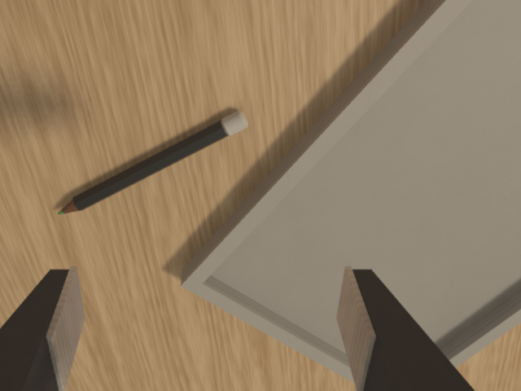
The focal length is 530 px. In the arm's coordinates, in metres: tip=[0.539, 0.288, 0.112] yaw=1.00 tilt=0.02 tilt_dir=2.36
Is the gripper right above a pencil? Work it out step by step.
Pencil: pixel (158, 162)
Spot straight below the gripper: (209, 120)
Offset right in the image ≈ -0.022 m
Offset up in the image ≈ -0.017 m
Image right, in the arm's axes = (cos(yaw), sin(yaw)) = (cos(1.00), sin(1.00)) = (0.540, 0.841)
Image up, in the arm's axes = (-sin(yaw), cos(yaw)) = (-0.841, 0.540)
Move = offset right × image right + offset up × image up = -0.022 × (0.540, 0.841) + (-0.017) × (-0.841, 0.540) = (0.002, -0.028) m
Target = tip + move = (0.539, 0.288) + (0.002, -0.028) = (0.541, 0.260) m
Distance to move = √(0.002² + (-0.028)²) = 0.028 m
Lined up (within 0.02 m)? 0.028 ≥ 0.02, so no
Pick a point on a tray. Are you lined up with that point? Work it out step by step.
Tray: pixel (409, 191)
Spot straight below the gripper: (209, 120)
Offset right in the image ≈ 0.092 m
Offset up in the image ≈ -0.035 m
Image right, in the arm's axes = (cos(yaw), sin(yaw)) = (cos(1.00), sin(1.00)) = (0.540, 0.841)
Image up, in the arm's axes = (-sin(yaw), cos(yaw)) = (-0.841, 0.540)
Move = offset right × image right + offset up × image up = 0.092 × (0.540, 0.841) + (-0.035) × (-0.841, 0.540) = (0.079, 0.058) m
Target = tip + move = (0.539, 0.288) + (0.079, 0.058) = (0.618, 0.346) m
Distance to move = √(0.079² + 0.058²) = 0.098 m
Lined up (within 0.02 m)? 0.098 ≥ 0.02, so no
